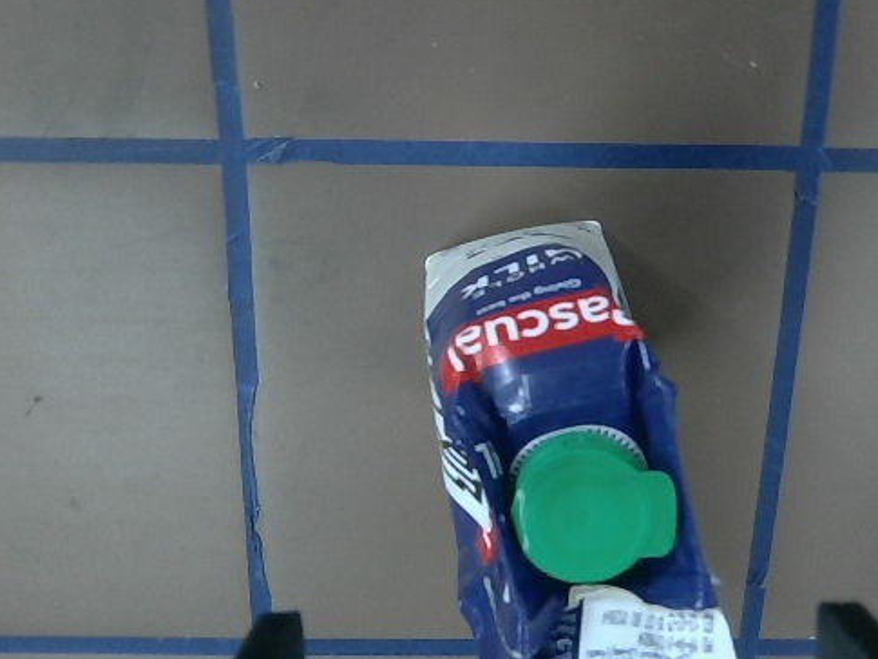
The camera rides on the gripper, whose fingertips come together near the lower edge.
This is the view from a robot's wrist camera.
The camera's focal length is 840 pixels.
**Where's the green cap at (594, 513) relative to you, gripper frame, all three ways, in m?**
0.009m to the right, 0.017m up and 0.017m forward

